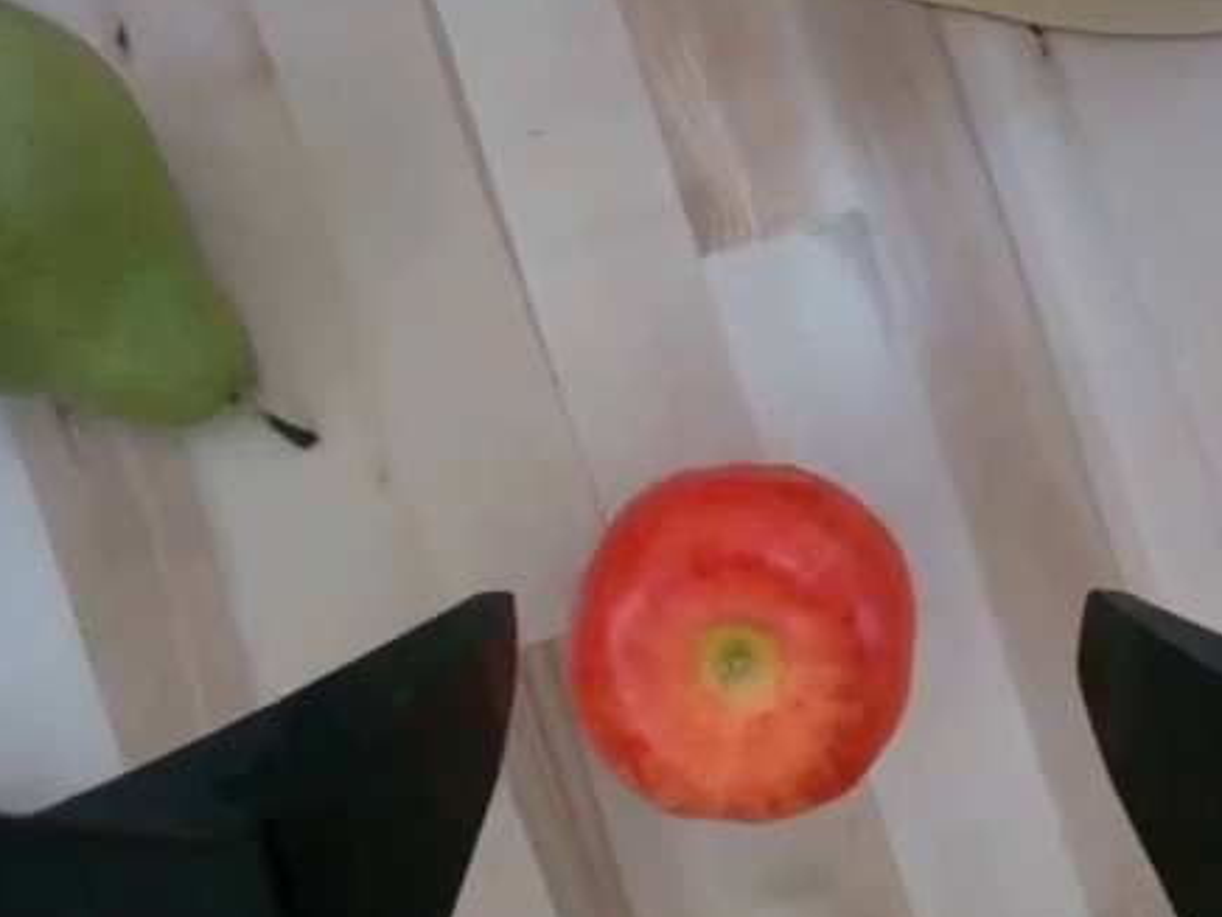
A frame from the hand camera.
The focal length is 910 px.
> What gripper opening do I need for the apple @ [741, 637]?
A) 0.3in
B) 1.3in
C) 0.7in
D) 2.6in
D
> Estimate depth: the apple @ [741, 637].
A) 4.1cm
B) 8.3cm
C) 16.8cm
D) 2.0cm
C
